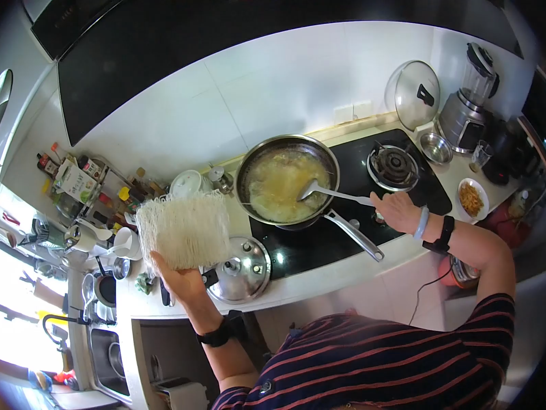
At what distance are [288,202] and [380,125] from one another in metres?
0.558

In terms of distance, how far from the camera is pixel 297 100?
0.675 meters

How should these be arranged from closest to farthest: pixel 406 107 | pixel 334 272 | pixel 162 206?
pixel 162 206 → pixel 334 272 → pixel 406 107

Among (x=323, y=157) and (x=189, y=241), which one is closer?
(x=189, y=241)

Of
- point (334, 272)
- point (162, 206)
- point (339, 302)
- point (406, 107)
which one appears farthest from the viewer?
point (339, 302)

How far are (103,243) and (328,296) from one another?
48.67 inches

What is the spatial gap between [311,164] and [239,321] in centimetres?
52.3

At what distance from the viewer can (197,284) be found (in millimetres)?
346

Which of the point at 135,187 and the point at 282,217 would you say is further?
the point at 135,187

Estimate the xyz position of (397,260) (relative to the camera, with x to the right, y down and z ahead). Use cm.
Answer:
(41.9, 18.6, 59.3)

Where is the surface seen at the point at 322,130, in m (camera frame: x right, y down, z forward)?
(0.205, -0.298, 0.796)

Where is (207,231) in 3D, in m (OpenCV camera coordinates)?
(-0.130, 0.053, 0.401)

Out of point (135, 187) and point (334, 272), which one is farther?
point (135, 187)

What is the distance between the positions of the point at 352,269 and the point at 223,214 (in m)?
0.428

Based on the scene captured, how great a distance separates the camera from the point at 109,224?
71.0cm

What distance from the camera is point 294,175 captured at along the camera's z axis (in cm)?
67.8

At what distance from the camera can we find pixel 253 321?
123.2 centimetres

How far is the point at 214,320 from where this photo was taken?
0.336m

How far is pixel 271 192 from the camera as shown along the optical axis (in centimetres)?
66.9

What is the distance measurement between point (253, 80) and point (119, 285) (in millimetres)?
1017

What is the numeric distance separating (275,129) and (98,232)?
0.837m

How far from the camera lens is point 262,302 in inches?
23.91

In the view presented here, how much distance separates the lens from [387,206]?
411 mm
